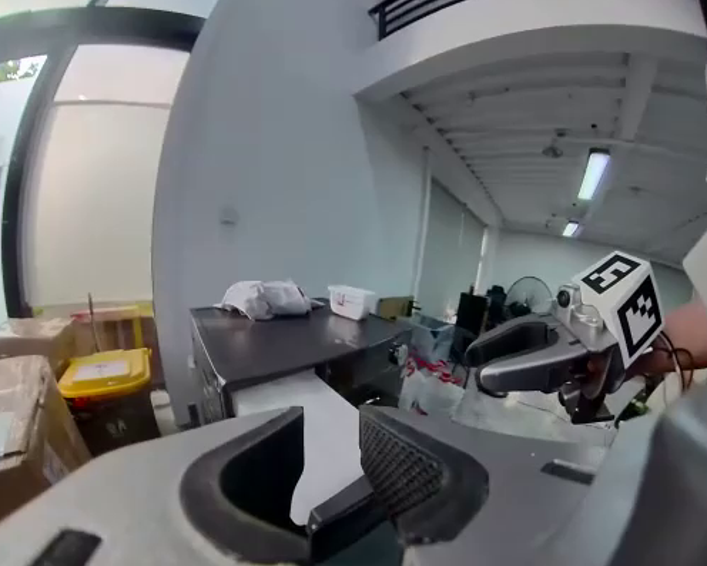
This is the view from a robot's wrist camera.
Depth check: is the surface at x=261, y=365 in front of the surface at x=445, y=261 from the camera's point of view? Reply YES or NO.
YES
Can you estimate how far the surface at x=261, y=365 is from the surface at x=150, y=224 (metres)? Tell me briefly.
roughly 1.27 m
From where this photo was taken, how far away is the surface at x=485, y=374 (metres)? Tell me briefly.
Close to 0.17 m.
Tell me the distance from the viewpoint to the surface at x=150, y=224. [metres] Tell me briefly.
Looks like 0.92 m.
